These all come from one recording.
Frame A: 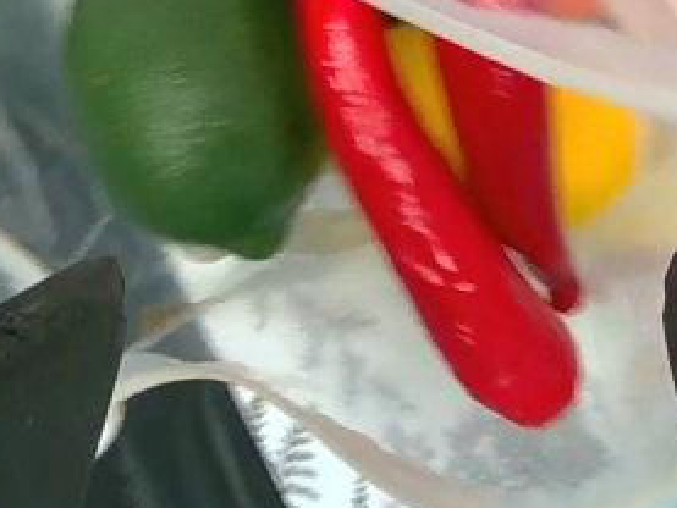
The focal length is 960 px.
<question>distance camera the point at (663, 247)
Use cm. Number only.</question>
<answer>28.9</answer>
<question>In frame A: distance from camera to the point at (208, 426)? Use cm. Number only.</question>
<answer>37.4</answer>
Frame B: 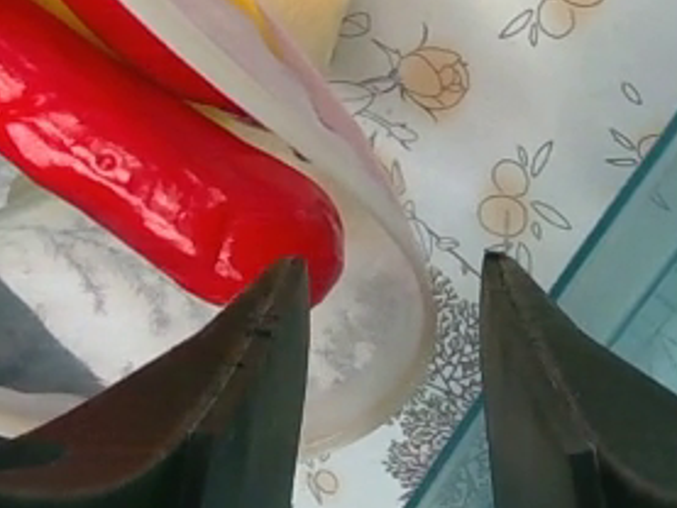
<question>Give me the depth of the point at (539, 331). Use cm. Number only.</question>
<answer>10.8</answer>
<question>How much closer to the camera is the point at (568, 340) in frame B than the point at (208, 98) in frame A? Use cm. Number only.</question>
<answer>11.9</answer>
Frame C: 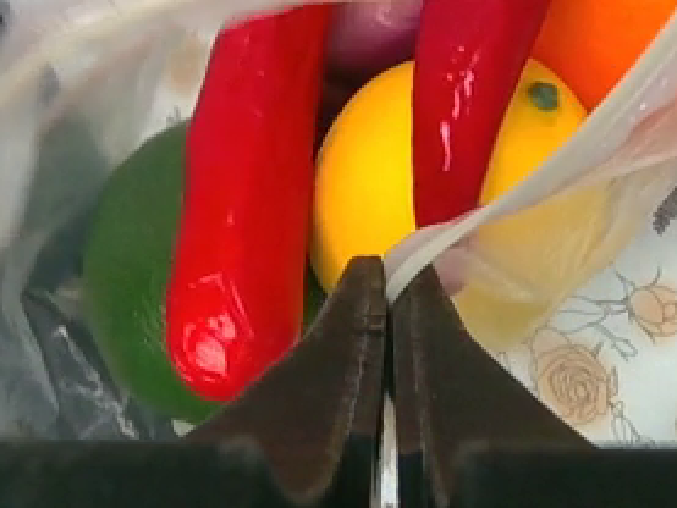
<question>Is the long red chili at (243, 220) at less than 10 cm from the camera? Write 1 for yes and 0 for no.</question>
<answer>0</answer>
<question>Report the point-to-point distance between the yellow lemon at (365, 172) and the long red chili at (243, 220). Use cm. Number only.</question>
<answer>2.6</answer>
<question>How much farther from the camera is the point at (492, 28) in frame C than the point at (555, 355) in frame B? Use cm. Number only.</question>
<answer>8.3</answer>
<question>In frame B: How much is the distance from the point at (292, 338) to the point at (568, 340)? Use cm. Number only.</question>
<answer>3.8</answer>
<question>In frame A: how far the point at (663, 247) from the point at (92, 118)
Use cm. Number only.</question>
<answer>17.1</answer>
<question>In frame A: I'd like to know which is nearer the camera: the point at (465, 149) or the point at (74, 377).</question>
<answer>point at (74, 377)</answer>
